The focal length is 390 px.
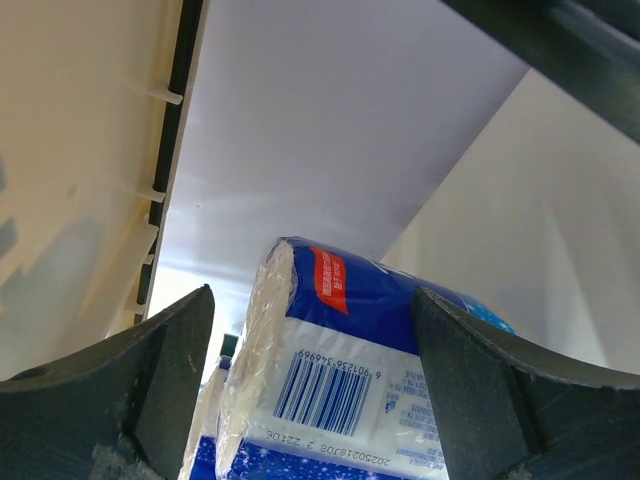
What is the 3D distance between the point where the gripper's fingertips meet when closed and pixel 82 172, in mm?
107

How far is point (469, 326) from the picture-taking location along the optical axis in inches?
4.01

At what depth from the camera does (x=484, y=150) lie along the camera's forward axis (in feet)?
0.821

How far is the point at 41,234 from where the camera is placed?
0.141 metres

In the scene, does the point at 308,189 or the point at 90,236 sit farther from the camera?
the point at 308,189

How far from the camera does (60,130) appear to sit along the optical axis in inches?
5.05

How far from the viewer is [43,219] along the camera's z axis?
13.9 cm

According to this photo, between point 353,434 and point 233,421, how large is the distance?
0.128ft

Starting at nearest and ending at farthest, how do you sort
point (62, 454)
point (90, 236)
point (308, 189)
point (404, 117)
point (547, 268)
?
point (62, 454)
point (547, 268)
point (90, 236)
point (404, 117)
point (308, 189)

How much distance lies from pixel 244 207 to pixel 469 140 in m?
0.206

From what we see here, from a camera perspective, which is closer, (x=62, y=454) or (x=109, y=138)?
(x=62, y=454)

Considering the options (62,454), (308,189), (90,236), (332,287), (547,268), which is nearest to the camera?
(62,454)

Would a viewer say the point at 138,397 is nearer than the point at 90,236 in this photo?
Yes

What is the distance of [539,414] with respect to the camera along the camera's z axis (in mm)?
66

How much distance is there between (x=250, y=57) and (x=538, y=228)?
0.198 m

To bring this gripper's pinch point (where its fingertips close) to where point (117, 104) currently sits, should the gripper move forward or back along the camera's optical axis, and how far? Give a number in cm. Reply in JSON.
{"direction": "forward", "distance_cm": 2.1}

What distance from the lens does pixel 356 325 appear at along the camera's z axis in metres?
0.131

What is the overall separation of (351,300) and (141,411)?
0.072 metres

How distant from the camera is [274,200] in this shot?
0.357 m

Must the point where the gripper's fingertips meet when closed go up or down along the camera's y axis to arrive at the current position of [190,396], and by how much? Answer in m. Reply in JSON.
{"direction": "down", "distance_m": 0.028}

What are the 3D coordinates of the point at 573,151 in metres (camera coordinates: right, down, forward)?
(0.116, -0.041, 0.177)

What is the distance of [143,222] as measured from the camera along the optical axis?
0.947ft

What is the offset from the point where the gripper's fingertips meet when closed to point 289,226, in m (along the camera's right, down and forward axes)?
(-0.026, -0.035, 0.234)

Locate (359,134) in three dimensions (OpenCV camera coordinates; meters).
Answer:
(0.030, -0.078, 0.285)

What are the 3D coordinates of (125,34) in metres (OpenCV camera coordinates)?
(-0.076, -0.082, 0.154)

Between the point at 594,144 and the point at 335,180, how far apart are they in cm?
19.0

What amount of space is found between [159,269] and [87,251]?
316mm
